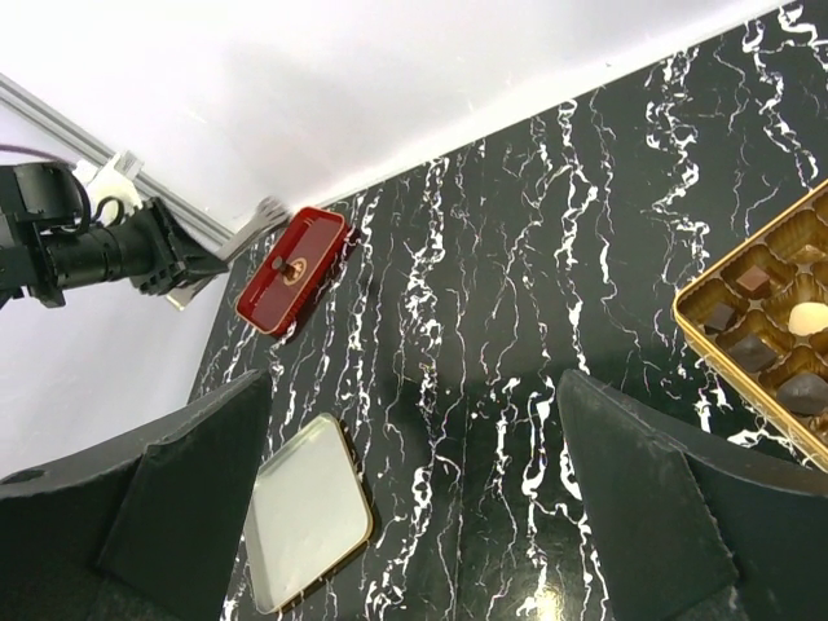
* **tool tip to the chocolate near (752, 355) along axis:** 15 centimetres
* **gap fingertips the gold compartmented box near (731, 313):** 38 centimetres
* **lateral gap from the fingertips to the chocolate near (752, 355):** right by 27 centimetres
